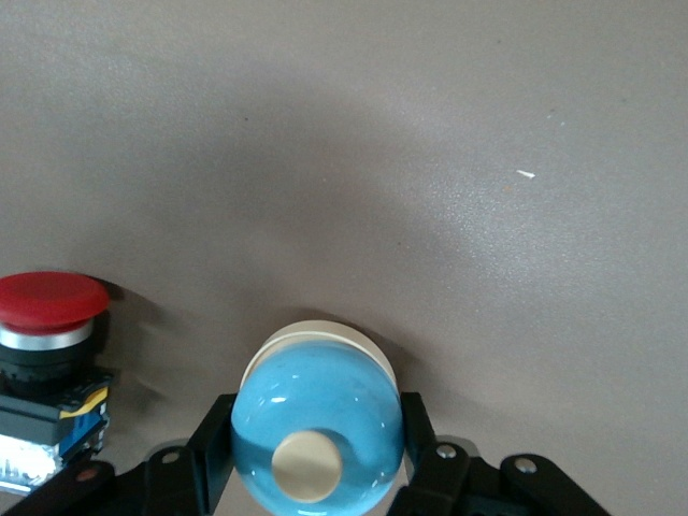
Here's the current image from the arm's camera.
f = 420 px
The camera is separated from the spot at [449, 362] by 16.4 cm.
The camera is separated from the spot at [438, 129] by 15.0 cm.
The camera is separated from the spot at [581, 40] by 14.2 cm.
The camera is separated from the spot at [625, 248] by 15.3 cm.
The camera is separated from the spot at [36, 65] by 15.4 cm.
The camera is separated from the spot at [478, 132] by 14.9 cm.
